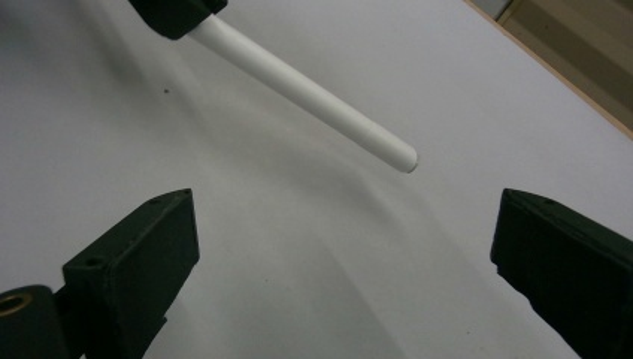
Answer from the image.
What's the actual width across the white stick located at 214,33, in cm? Probably around 1 centimeter.
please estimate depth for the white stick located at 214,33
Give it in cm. About 13 centimeters from the camera.
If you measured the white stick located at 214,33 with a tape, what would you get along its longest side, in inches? It's 4 inches long.
